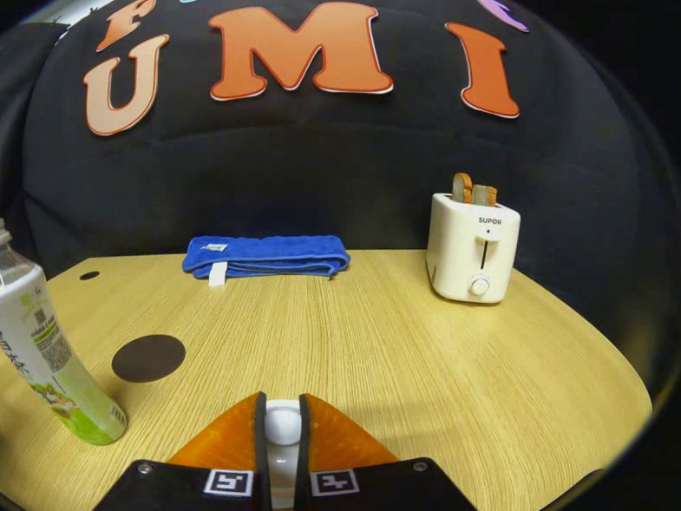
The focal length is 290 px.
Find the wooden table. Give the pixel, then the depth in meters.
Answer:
(459, 372), 0.252 meters

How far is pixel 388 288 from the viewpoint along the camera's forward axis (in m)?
0.464

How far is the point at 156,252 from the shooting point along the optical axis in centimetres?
61.9

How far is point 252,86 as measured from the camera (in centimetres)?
45.3

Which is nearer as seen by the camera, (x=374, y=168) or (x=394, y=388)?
(x=394, y=388)

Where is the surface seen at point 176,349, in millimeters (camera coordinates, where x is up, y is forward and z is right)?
(-124, 264, -187)

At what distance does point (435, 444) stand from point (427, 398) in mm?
57

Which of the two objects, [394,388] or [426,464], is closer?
[426,464]

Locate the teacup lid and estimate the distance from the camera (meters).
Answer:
(283, 424), 0.111 meters

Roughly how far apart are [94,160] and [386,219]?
0.748 m

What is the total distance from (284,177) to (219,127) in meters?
0.192

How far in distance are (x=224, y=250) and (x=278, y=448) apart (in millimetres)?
525

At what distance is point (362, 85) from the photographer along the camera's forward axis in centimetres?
46.4

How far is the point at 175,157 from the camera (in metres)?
0.511

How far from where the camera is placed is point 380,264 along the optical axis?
573 millimetres

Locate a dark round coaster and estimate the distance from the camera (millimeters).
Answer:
(148, 357), 240 millimeters

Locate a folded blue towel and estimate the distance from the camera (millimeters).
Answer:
[267,255], 527 millimeters

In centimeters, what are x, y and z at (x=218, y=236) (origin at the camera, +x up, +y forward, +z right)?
(5.6, 61.5, -28.9)

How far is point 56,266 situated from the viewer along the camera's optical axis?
0.456 m

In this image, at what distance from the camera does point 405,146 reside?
20.90 inches

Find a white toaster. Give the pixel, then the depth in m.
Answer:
(472, 248), 0.371 m

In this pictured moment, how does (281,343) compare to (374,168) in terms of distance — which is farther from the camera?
(374,168)

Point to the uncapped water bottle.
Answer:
(37,338)
